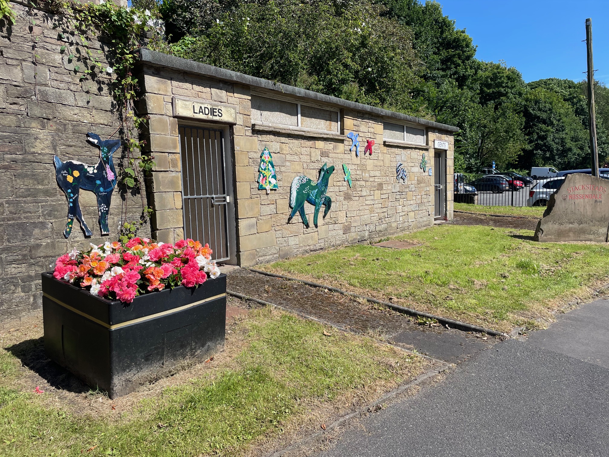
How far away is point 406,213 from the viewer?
13.0 m

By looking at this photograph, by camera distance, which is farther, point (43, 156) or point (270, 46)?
point (270, 46)

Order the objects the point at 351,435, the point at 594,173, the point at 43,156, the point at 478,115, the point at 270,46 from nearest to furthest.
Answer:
the point at 351,435 → the point at 43,156 → the point at 270,46 → the point at 594,173 → the point at 478,115

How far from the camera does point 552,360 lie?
13.6ft

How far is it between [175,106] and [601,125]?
63214 millimetres

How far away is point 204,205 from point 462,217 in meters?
12.4

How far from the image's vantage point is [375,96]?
19688mm

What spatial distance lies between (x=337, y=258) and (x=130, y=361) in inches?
229

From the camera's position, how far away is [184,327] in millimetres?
3707

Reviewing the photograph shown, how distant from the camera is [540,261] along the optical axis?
819cm

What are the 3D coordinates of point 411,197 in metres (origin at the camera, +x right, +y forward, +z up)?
(3.40, 13.26, 0.98)

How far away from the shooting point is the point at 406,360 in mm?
4086

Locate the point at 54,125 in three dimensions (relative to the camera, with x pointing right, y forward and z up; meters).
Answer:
(-3.21, 5.36, 1.32)

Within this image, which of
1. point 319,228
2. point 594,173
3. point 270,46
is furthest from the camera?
point 594,173

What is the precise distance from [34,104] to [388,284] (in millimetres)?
5497

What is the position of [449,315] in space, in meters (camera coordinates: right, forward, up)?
(1.85, 5.31, -1.10)

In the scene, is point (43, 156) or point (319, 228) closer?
point (43, 156)

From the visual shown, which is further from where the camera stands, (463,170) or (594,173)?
(463,170)

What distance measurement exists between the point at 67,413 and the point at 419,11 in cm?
4152

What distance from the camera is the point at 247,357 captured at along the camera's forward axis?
4078mm

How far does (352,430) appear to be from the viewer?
9.90ft

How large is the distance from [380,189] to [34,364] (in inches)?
370

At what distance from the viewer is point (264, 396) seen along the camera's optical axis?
3352 mm
